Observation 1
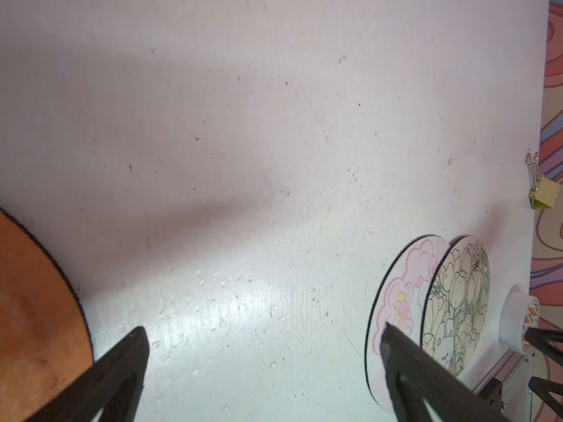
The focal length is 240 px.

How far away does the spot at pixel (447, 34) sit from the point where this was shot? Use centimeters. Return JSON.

{"answer_cm": 25.4}

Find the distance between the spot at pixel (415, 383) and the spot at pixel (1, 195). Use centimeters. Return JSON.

{"answer_cm": 16.2}

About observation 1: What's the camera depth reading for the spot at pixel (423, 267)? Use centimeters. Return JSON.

{"answer_cm": 26.8}

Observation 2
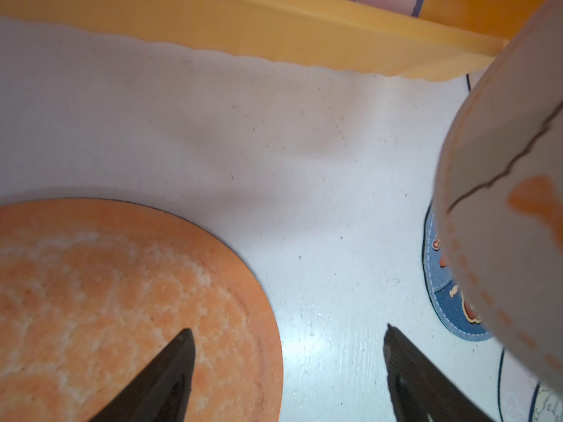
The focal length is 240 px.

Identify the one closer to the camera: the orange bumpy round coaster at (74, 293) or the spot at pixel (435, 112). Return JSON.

{"answer": "orange bumpy round coaster at (74, 293)"}

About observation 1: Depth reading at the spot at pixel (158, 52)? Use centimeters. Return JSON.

{"answer_cm": 11.0}

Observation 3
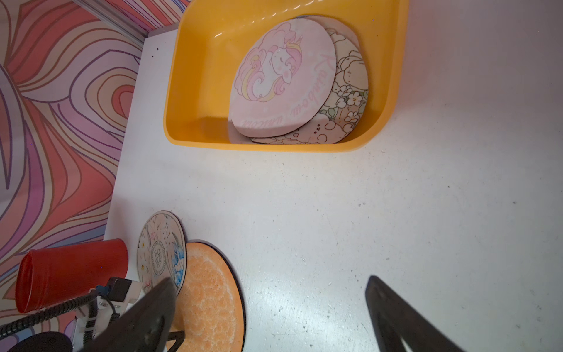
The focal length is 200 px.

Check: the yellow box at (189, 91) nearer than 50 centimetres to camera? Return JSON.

{"answer": true}

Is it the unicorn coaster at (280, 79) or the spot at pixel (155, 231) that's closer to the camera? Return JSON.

{"answer": "unicorn coaster at (280, 79)"}

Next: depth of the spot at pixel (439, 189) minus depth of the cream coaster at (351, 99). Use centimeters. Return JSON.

{"answer_cm": -3.5}

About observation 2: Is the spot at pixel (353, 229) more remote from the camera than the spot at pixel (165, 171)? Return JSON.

{"answer": true}

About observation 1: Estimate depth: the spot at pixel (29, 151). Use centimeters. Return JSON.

{"answer_cm": 8.7}

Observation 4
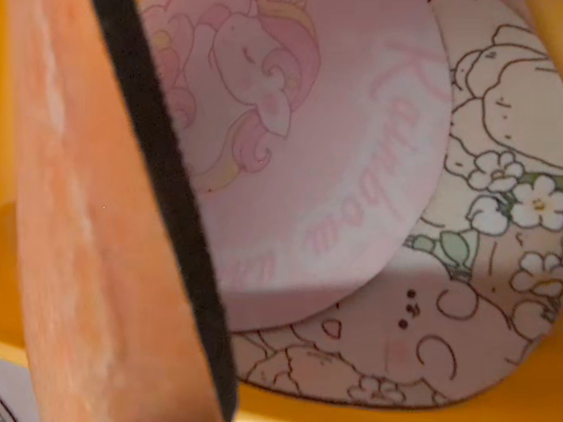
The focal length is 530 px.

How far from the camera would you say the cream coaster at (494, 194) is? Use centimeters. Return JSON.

{"answer_cm": 21.7}

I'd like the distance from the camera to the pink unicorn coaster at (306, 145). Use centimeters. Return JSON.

{"answer_cm": 23.4}

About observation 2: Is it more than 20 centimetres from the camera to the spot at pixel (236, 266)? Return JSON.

{"answer": false}

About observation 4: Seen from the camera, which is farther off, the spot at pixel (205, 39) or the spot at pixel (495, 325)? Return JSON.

{"answer": "spot at pixel (205, 39)"}

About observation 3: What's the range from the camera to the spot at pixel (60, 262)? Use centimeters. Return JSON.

{"answer_cm": 38.8}

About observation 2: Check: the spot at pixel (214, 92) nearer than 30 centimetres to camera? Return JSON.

{"answer": true}

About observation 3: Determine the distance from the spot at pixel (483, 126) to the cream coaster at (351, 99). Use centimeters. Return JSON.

{"answer_cm": 13.4}

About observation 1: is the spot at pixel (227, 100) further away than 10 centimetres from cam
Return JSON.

{"answer": true}

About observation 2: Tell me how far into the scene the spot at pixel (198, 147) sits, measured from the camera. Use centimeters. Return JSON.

{"answer_cm": 14.1}

